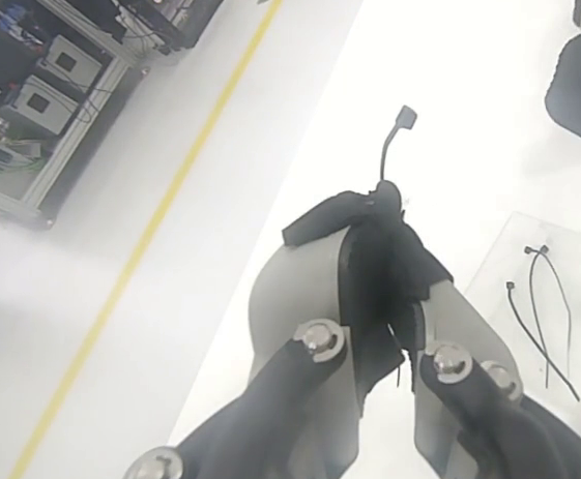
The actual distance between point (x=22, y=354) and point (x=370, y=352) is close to 2.79 meters.
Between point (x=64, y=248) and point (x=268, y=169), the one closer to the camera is point (x=268, y=169).
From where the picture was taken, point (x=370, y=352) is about 0.12 meters away.
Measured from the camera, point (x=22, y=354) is 2.55 meters away.
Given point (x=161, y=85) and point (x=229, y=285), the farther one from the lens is point (x=161, y=85).
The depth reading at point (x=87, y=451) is 1.82 meters.
